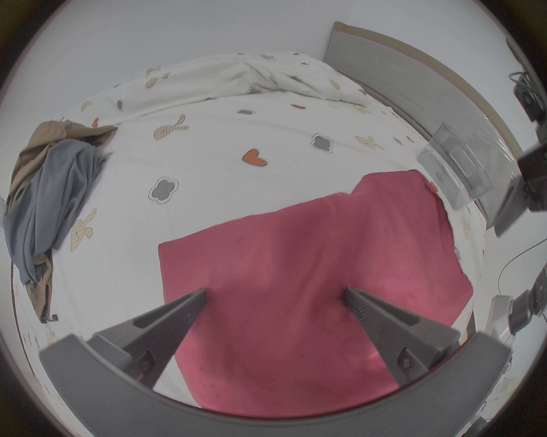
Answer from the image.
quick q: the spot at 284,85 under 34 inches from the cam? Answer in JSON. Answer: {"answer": true}
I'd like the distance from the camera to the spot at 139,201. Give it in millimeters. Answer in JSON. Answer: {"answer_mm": 168}
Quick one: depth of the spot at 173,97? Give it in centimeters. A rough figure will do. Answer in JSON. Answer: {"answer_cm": 29}
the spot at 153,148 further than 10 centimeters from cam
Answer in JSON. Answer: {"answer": true}
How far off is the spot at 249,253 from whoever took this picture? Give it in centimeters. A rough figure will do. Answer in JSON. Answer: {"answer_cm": 11}
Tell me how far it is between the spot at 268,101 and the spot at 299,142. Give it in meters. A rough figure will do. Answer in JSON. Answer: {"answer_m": 0.20}
